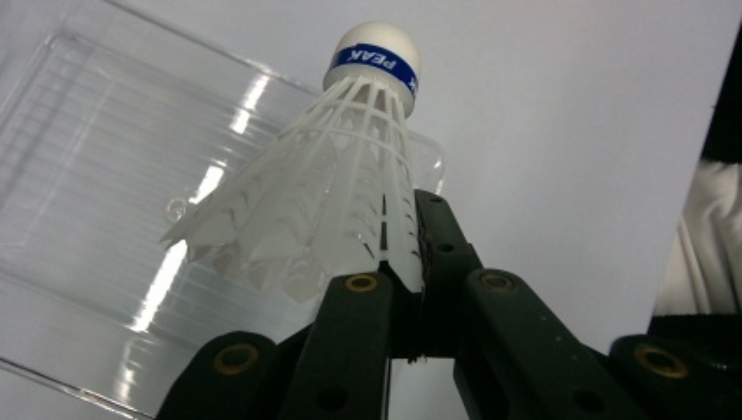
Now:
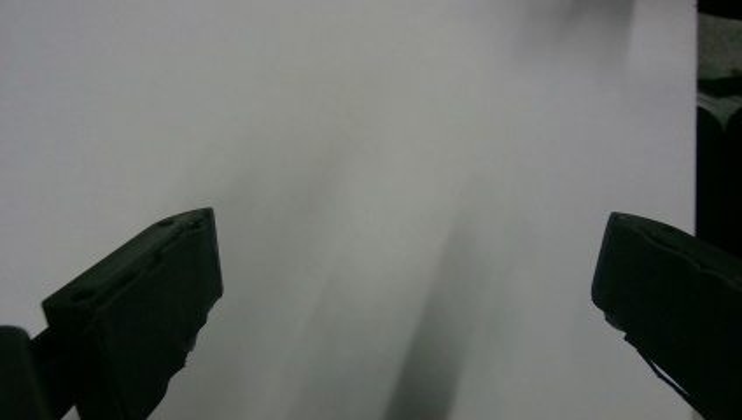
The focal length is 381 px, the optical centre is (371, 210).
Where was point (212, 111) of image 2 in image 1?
out of view
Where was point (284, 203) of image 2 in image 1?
[492, 50]
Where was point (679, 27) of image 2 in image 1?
out of view
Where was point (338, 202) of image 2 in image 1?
[521, 49]
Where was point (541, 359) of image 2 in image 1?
[628, 138]
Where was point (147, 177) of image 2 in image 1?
[414, 32]
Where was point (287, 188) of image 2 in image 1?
[492, 40]
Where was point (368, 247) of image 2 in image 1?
[539, 76]
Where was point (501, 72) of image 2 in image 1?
out of view
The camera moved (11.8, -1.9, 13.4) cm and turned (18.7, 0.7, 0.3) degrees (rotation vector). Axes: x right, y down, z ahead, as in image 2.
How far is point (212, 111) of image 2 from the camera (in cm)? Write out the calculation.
In image 1: out of view, so can't triangulate
Depth by eye ≈ 17.3 cm
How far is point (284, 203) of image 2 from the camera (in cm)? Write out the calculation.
In image 1: (492, 50)
Lens distortion: small
Corrected for the turn = (492, 50) rotated by (-18.7, -0.7, -0.3) degrees = (477, 183)
Parallax in x = 477 - 284 = 193 px
Pixels from centre = 477 - 371 = 106 px
Depth = (focal length × move right - pixels from centre × move ahead) / parallax = (381 × 11.8 - 106 × 13.4) / 193 = (4495.8 - 1420.4) / 193 = 3075.4 / 193 = 15.9 cm
